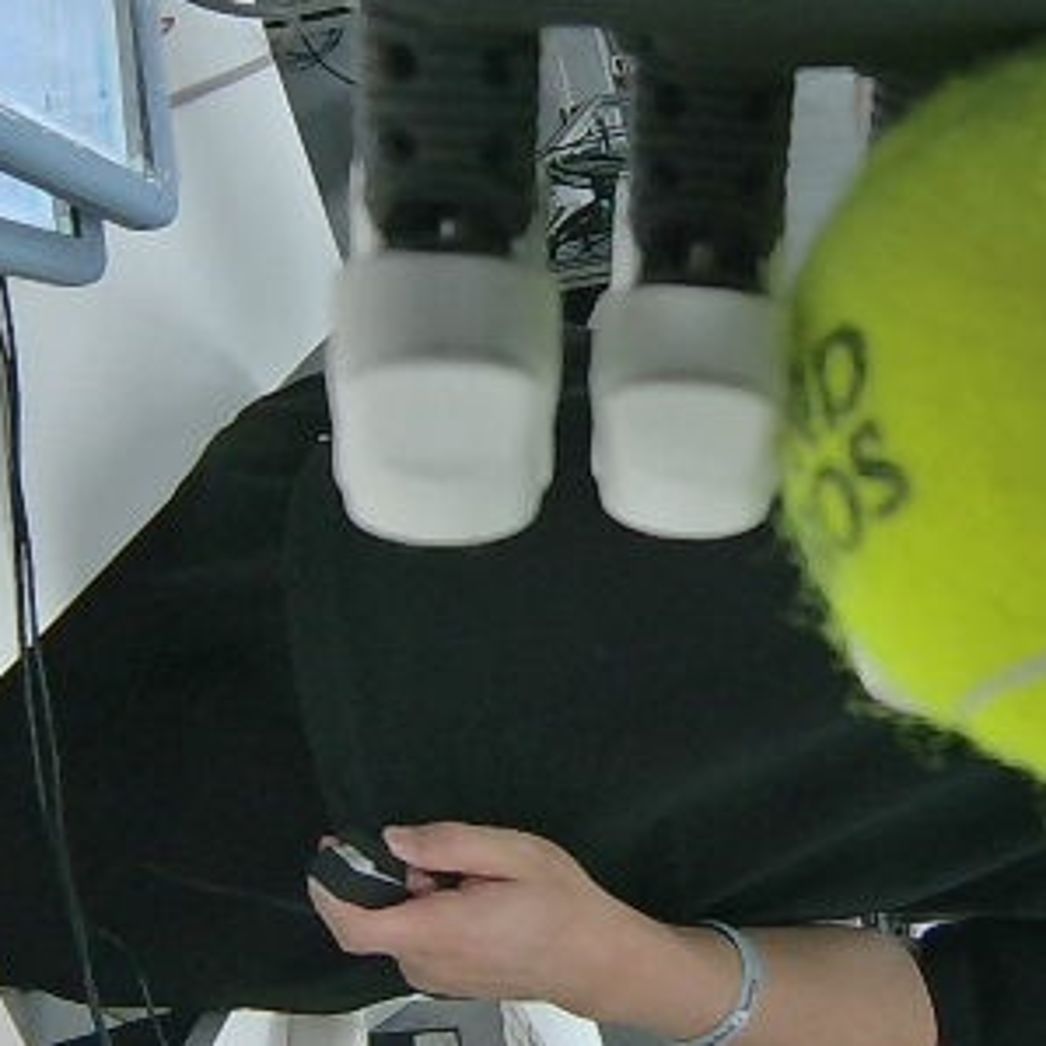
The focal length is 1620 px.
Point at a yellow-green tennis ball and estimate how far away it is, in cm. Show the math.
Pixel: (1023, 428)
Edge pixels: (981, 71), (1026, 773)
Size in pixels = sqrt((1026 - 981)^2 + (773 - 71)^2) = 703 px
Physical size ≈ 5.2 cm
Depth = focal length * physical size / size in pixels = 1620 * 5.2 / 703 = 12.0 cm
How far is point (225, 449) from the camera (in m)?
0.96
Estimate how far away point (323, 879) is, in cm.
80.4
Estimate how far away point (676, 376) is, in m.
0.13
